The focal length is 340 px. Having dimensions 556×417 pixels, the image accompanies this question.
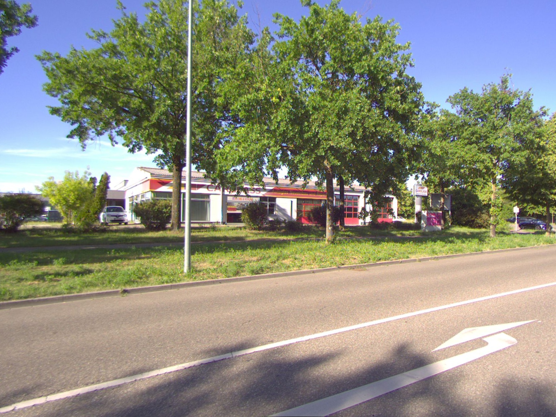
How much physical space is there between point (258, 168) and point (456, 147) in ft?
44.6

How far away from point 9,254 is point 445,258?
14.4 metres

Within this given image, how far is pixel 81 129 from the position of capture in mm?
20059

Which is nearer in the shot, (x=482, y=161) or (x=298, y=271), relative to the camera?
(x=298, y=271)

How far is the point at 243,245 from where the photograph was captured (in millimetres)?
13167

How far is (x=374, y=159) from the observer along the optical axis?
16.5 metres

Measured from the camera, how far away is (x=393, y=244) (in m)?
14.4

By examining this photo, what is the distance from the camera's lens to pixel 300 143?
552 inches

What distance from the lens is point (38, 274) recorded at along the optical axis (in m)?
7.94

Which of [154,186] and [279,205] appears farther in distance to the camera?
[279,205]

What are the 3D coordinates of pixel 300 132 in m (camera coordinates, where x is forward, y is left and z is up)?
(11.55, -0.77, 2.45)

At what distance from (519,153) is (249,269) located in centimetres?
1743

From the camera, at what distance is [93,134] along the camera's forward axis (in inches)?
856

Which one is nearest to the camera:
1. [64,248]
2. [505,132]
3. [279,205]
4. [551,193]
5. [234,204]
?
[64,248]

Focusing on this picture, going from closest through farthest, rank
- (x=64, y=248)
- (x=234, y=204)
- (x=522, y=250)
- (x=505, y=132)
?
(x=64, y=248)
(x=522, y=250)
(x=505, y=132)
(x=234, y=204)

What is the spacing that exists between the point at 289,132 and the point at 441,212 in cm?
2468

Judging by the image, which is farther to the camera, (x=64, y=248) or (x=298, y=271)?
(x=64, y=248)

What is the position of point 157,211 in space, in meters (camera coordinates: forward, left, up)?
(19.87, 6.81, -0.17)

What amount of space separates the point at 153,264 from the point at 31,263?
2.86 meters

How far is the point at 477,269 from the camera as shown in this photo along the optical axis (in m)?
9.72

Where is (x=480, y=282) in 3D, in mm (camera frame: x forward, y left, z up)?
(7660, -4706, -1655)

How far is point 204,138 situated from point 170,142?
224 centimetres

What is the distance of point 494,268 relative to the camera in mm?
9768
